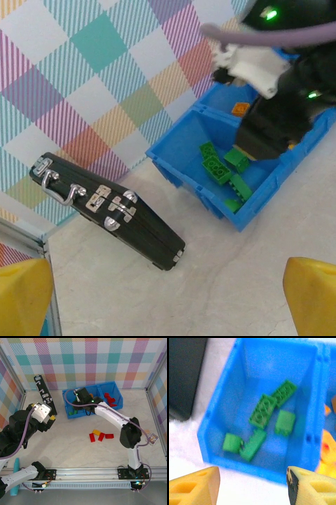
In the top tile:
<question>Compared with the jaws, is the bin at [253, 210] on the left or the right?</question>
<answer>right</answer>
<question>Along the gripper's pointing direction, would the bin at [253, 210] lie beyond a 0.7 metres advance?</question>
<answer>no</answer>
